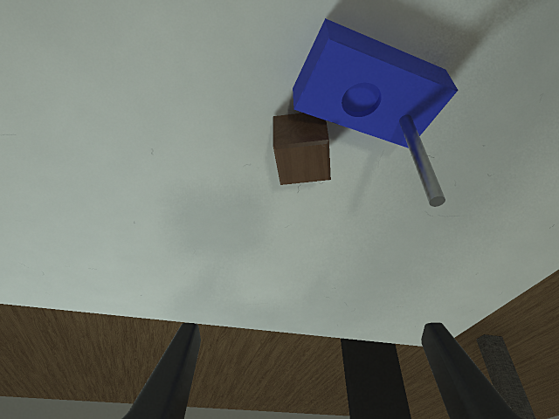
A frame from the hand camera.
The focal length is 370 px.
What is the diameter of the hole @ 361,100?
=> Roughly 2 cm
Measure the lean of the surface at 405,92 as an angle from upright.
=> Roughly 90 degrees
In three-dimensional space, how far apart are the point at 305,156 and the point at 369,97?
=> Roughly 4 cm
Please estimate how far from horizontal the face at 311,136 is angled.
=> Roughly 90 degrees
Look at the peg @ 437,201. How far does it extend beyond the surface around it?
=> Roughly 5 cm
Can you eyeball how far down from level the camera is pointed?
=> Roughly 41 degrees
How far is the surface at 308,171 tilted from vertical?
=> Roughly 90 degrees
